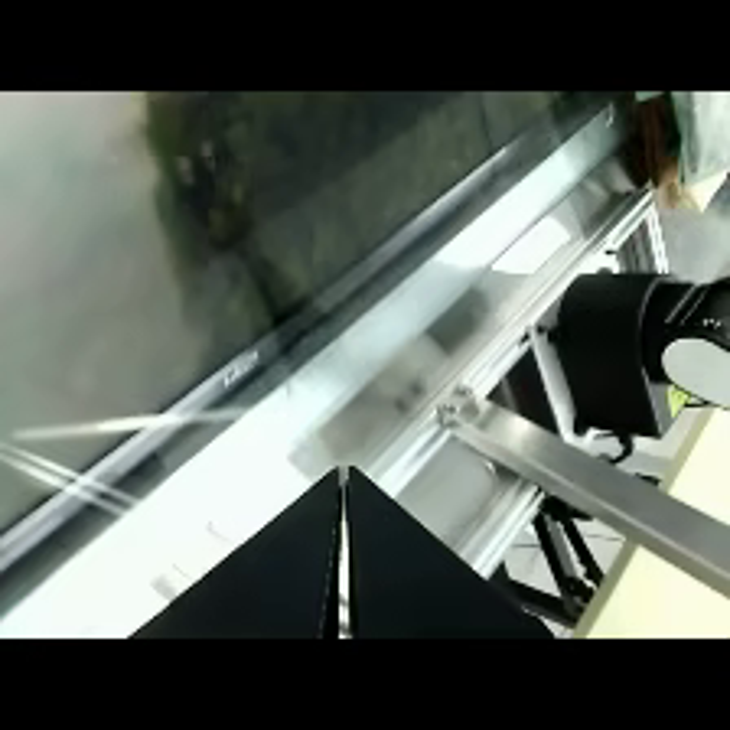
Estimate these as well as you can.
Prompt: Give me the range from the camera to the surface at <66, 311>. (in centimetres) Answer in JSON.
Response: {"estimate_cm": 38}

Prompt: Give me the range from the camera to the surface at <321, 402>. (in centimetres) Answer in JSON.
Response: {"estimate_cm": 49}

Prompt: Give me the range from the camera to the surface at <151, 431>. (in centimetres) Answer in JSON.
Response: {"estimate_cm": 42}

